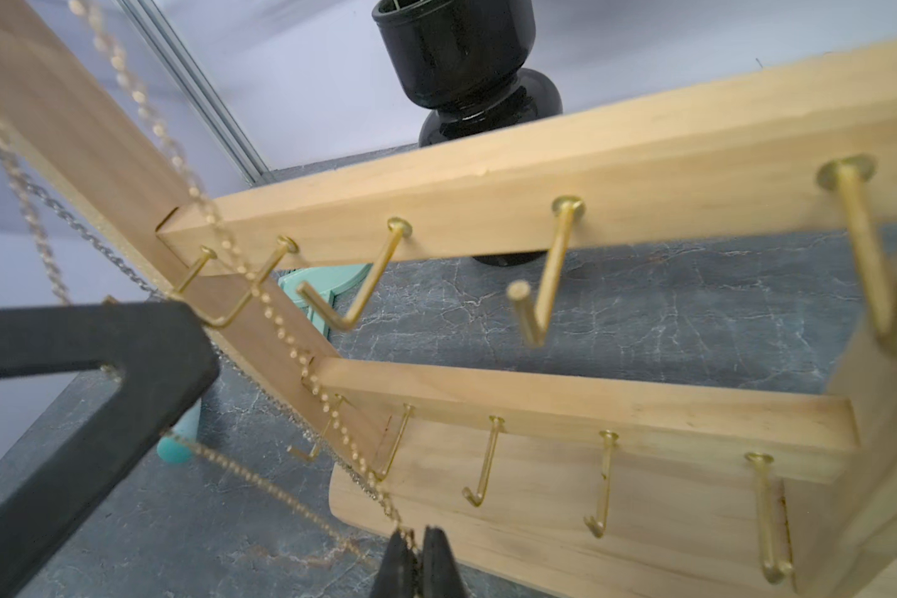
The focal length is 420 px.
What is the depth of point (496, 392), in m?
0.149
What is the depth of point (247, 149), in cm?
75.1
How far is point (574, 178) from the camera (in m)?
0.077
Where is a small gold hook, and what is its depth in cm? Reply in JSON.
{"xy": [608, 441], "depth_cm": 13.1}
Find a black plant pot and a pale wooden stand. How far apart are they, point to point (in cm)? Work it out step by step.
Black plant pot: at (462, 38), depth: about 20.1 cm
Pale wooden stand: at (688, 163), depth: about 6.9 cm
Gap in the image plane: about 10.3 cm
Depth gap = 20.1 - 6.9 = 13.2 cm
Straight-line distance = sqrt(gap in the image plane^2 + depth gap^2) = sqrt(10.3^2 + 13.2^2) = 16.7 cm
